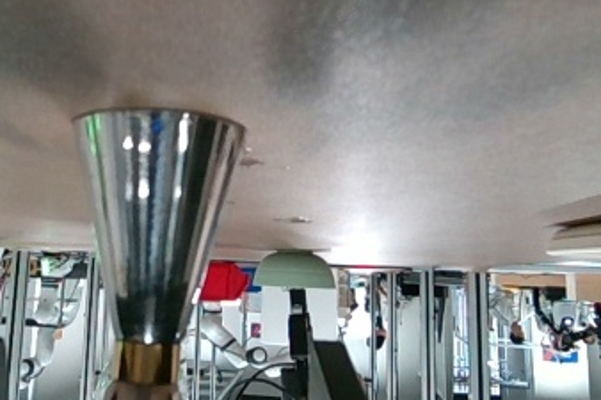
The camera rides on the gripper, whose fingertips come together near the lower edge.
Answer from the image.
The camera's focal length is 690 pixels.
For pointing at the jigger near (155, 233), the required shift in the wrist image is up.
